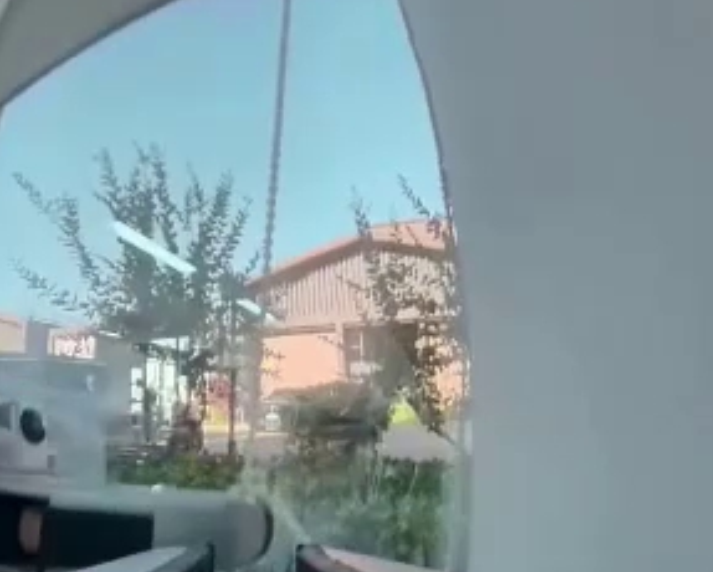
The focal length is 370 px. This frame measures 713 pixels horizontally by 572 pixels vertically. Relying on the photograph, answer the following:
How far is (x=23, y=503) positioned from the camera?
7.3cm

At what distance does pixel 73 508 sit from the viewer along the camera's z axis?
78 millimetres

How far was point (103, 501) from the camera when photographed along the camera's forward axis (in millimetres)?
85

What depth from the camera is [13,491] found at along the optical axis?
0.07 m

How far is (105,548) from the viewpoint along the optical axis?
79 mm

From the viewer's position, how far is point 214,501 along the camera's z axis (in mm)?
103
